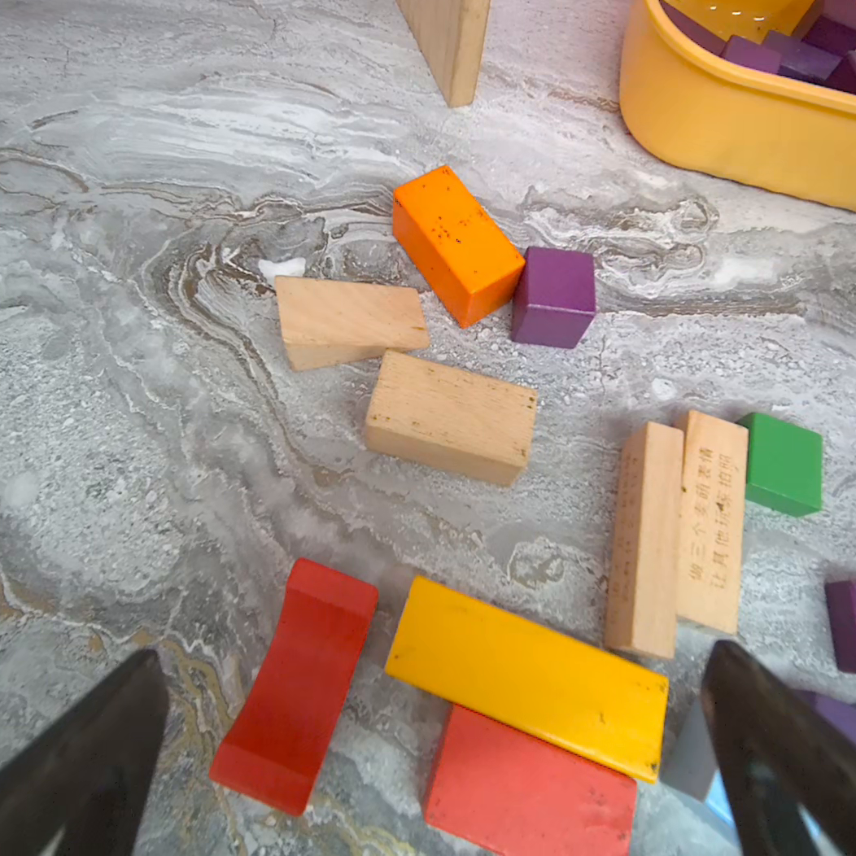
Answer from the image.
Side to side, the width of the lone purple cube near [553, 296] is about 1.3 in.
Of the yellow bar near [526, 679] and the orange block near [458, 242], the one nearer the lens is the yellow bar.
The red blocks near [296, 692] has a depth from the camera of 6.8 in.
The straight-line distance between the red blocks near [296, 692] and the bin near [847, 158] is 12.4 in.
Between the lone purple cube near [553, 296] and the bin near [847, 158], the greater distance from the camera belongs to the bin.
